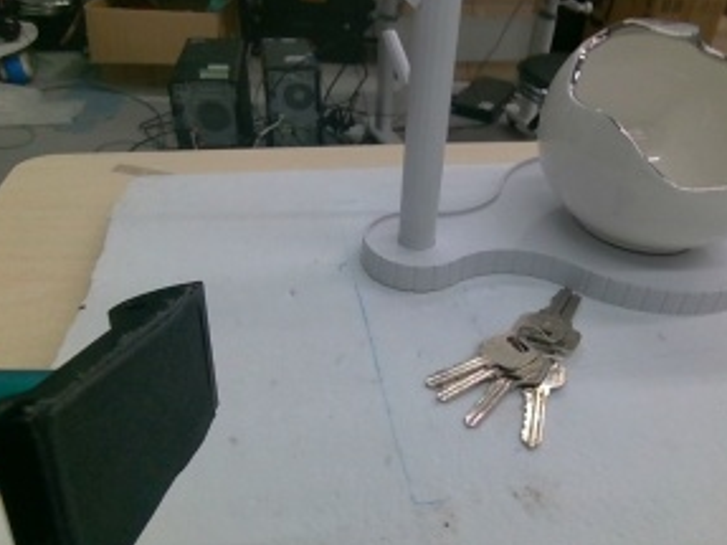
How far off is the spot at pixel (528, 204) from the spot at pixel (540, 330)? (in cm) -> 10.8 cm
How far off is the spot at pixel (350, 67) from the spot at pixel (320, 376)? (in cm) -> 260.5 cm
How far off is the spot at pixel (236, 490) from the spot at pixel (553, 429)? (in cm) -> 12.4 cm
